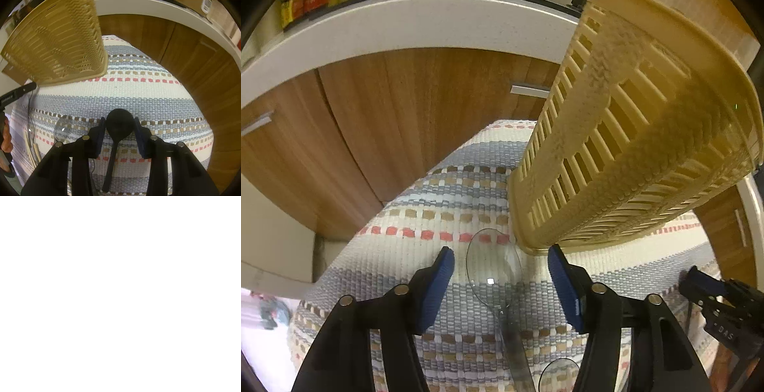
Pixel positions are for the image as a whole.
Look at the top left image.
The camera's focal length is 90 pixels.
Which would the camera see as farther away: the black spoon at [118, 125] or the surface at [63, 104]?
the surface at [63, 104]

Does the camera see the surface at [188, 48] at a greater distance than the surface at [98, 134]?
yes

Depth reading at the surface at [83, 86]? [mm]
153 millimetres

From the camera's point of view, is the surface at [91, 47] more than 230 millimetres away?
no

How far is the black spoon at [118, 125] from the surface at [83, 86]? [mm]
92 millimetres

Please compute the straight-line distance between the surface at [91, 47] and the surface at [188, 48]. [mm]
381 millimetres

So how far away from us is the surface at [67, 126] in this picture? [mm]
131 millimetres

